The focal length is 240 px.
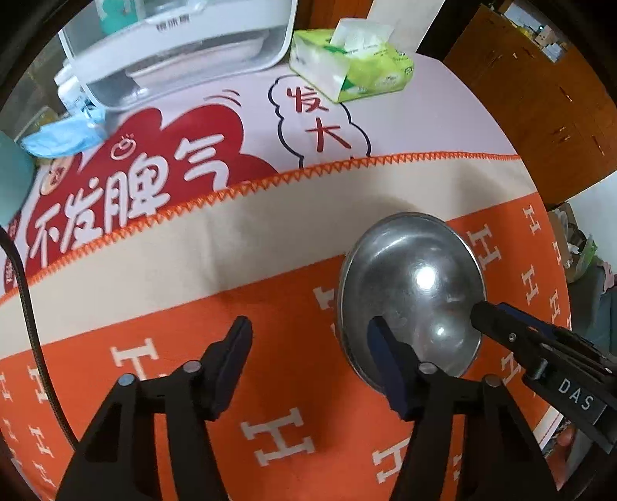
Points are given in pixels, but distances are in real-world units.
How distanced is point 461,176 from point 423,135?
6.7 cm

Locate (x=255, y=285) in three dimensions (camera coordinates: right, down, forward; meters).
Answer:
(-0.036, 0.017, 0.164)

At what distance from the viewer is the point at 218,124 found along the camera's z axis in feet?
0.636

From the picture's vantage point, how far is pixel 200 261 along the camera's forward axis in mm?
162

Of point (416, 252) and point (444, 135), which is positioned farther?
point (444, 135)

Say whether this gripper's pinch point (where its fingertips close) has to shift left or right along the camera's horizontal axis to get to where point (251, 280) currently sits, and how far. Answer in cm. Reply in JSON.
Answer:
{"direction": "left", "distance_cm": 3.9}

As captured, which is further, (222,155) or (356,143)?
(356,143)

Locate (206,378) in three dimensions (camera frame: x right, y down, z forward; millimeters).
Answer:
(-35, 41, 69)

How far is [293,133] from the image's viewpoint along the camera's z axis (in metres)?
0.203

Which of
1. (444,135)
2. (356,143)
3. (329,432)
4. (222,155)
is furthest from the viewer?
(444,135)

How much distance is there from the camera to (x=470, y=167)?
23.5cm

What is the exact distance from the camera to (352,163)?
0.202 m

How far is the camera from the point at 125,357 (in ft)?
0.437

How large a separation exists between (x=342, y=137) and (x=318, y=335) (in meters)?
0.183

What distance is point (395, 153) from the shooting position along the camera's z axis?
0.215m

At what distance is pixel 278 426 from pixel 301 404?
0.025 m

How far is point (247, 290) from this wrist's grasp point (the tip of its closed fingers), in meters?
0.055

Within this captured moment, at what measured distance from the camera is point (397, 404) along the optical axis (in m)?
0.068

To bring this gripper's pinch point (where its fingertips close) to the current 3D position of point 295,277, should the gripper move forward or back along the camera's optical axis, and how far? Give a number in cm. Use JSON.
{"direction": "forward", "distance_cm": 4.0}

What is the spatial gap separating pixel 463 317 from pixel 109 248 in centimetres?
27.9

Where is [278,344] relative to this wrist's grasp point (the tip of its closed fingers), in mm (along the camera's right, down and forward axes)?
(-19, 23, 26)

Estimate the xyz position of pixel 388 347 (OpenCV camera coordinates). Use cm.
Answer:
(3.2, 3.4, 8.5)

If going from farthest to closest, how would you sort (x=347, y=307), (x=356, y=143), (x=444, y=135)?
(x=444, y=135)
(x=356, y=143)
(x=347, y=307)

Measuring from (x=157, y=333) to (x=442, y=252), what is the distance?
20.7cm

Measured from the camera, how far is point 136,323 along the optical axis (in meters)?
0.142

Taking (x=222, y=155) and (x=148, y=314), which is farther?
(x=222, y=155)

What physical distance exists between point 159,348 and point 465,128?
45.8 cm
